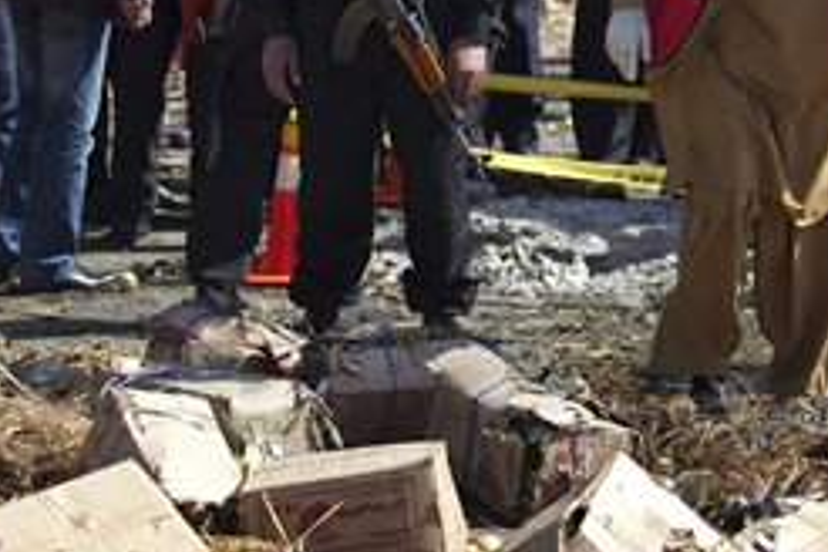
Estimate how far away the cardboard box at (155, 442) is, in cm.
720.3
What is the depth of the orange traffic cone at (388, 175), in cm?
1173.4
